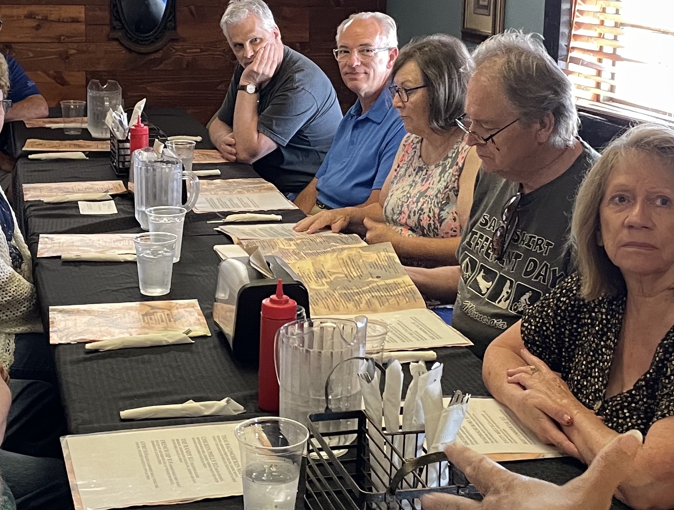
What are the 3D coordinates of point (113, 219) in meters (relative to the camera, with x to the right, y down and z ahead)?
(-0.61, -0.10, 3.11)

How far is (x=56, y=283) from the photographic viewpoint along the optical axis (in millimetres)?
2474

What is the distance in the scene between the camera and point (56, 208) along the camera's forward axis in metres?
3.25

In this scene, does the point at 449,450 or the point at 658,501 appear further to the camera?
the point at 658,501

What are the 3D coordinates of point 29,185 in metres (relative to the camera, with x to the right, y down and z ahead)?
(-0.96, -0.22, 3.54)

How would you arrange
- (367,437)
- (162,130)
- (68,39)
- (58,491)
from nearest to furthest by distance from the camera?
(367,437) → (58,491) → (162,130) → (68,39)

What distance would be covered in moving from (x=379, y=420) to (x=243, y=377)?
1.75ft

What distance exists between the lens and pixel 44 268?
2.60 meters

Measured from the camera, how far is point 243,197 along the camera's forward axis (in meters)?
3.48

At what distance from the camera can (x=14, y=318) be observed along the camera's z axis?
101 inches

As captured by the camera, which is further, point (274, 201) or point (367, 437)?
point (274, 201)

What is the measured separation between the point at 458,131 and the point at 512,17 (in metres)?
1.77

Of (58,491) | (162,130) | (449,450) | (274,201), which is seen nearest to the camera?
(449,450)

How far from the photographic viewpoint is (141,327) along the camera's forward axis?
2.15m

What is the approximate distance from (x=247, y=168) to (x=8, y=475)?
2.17 metres

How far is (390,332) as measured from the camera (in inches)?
84.3

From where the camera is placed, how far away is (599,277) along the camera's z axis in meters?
1.82

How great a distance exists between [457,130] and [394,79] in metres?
0.23

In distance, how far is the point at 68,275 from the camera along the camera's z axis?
2543mm

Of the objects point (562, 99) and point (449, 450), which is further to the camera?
point (562, 99)

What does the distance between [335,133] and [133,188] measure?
4.26ft

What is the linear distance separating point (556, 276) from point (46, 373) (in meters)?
1.22

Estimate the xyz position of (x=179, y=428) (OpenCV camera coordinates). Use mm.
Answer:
(-231, 253, 1673)
